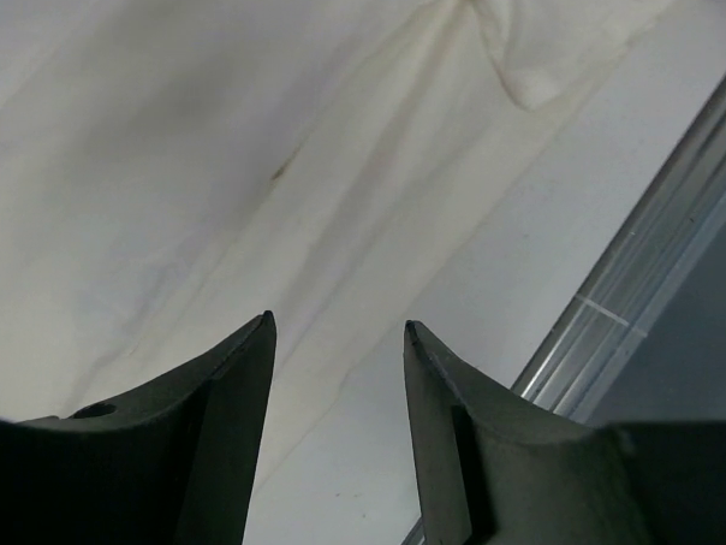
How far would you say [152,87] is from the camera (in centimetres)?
21.3

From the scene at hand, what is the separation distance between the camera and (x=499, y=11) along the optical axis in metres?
0.250

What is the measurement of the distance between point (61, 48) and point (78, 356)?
148mm

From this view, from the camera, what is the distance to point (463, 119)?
27.5 centimetres

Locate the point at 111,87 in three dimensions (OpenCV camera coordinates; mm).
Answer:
(-113, -83, 207)

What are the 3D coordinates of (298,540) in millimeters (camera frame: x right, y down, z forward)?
(-48, 202, 351)

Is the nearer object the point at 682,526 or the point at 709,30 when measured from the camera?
the point at 682,526

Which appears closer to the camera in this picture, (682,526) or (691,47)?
(682,526)

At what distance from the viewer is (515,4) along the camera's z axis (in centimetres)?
25.0

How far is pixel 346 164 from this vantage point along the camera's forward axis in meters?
0.255

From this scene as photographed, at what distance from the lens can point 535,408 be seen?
83 mm

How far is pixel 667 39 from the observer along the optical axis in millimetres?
317

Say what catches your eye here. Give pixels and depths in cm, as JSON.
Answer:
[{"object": "shirt", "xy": [216, 163], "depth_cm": 23.1}, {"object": "rail", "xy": [648, 295], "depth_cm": 39.8}]

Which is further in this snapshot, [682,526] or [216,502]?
[216,502]

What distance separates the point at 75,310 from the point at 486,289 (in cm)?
25.4

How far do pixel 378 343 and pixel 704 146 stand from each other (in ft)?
0.982

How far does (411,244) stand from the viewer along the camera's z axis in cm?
29.5

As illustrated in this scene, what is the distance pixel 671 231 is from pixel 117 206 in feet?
1.332
